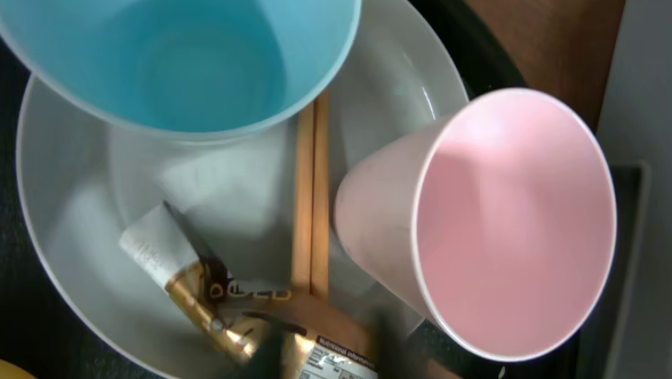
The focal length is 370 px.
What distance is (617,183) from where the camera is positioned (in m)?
0.225

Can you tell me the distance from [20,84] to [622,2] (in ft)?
1.224

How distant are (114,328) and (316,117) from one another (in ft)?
0.386

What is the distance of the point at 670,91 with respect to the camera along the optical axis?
21.7 cm

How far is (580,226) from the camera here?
12.6 cm

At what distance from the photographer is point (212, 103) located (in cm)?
16.3

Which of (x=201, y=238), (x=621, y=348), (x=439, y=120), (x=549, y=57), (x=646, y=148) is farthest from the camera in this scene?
(x=549, y=57)

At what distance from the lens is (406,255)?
9.9 cm

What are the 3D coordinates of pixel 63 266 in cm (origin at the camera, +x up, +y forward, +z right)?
(-2.8, 13.2, -9.8)

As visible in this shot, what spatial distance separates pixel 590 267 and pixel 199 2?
180 mm

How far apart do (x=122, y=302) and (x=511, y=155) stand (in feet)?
0.522

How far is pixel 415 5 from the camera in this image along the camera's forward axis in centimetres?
18.9

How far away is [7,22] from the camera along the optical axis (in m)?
0.074

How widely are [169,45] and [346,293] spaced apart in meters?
0.138

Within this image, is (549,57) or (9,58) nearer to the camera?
(9,58)

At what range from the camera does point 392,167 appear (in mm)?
116

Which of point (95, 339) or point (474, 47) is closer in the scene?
point (95, 339)

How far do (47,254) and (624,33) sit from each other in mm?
352

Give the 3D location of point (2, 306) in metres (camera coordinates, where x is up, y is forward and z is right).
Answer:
(-0.044, 0.137, -0.125)

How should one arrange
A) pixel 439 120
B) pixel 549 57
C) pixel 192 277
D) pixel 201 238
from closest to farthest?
1. pixel 439 120
2. pixel 192 277
3. pixel 201 238
4. pixel 549 57

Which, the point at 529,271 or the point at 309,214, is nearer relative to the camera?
the point at 529,271

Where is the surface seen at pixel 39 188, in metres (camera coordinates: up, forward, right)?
(0.000, 0.129, -0.104)

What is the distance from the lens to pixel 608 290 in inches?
8.16
